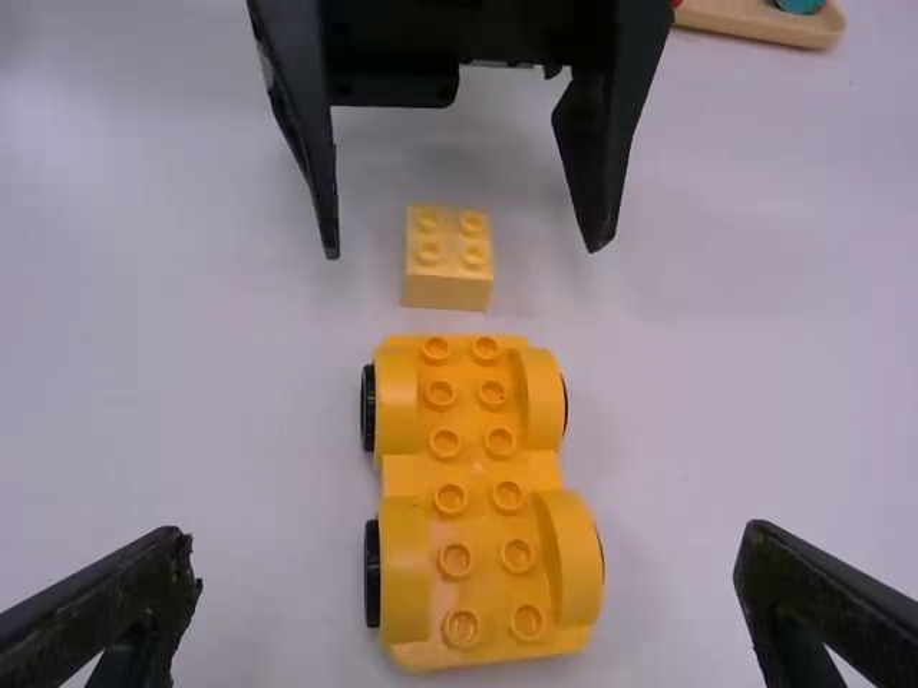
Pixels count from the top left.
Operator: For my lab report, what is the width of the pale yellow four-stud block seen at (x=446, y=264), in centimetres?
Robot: 3.1 cm
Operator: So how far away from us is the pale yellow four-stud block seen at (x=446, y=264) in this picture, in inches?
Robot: 8.0 in
